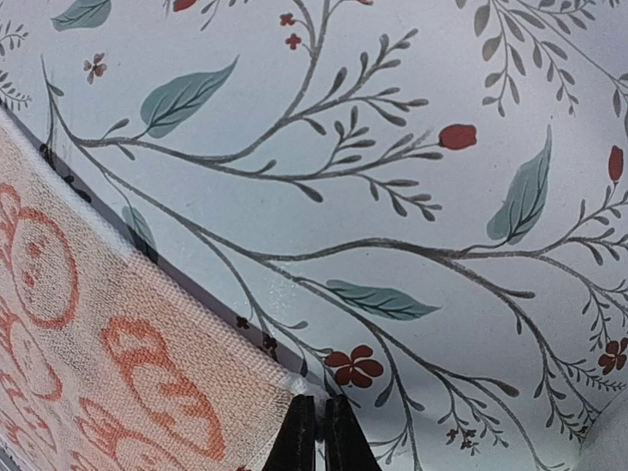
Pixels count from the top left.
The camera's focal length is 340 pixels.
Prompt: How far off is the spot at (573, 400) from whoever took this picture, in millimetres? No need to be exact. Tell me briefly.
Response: Depth: 83 millimetres.

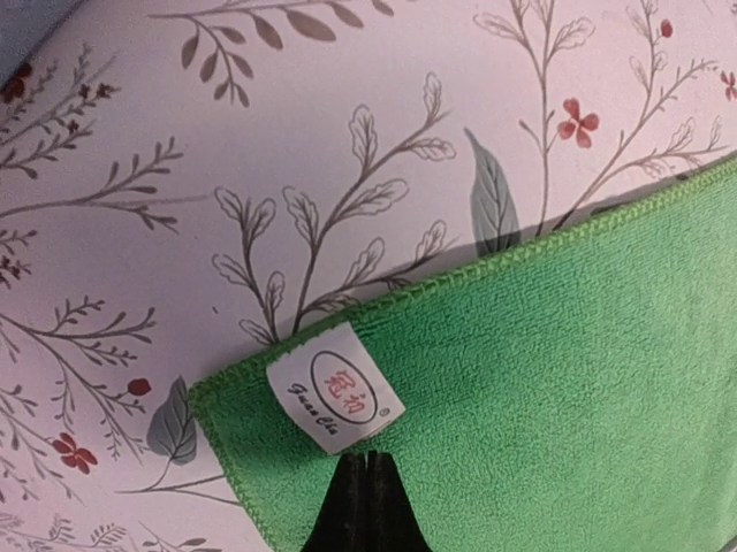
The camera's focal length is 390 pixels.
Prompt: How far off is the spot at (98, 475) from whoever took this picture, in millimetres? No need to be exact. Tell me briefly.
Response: Depth: 106 millimetres.

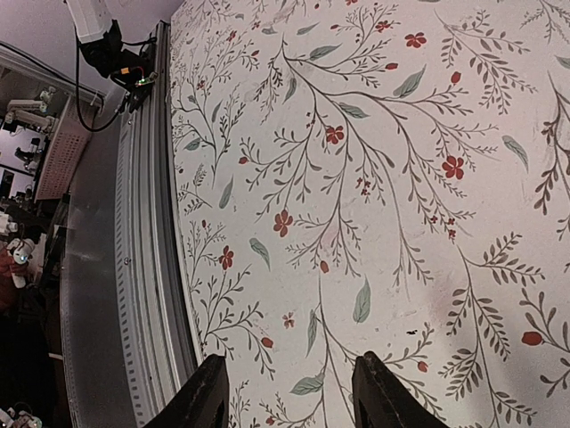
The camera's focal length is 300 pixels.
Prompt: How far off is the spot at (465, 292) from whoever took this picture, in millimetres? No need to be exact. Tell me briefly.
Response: Depth: 134 millimetres.

